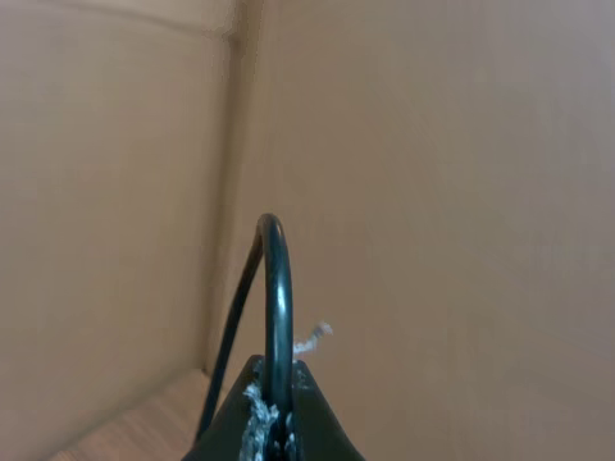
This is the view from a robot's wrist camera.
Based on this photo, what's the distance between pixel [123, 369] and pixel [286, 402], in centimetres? 62.9 centimetres
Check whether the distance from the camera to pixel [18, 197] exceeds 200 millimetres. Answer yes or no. Yes
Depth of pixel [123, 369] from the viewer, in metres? 0.612 metres
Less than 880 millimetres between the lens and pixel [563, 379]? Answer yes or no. Yes
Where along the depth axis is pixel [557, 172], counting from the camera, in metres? 0.370 metres
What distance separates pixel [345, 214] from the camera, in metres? 0.513 metres
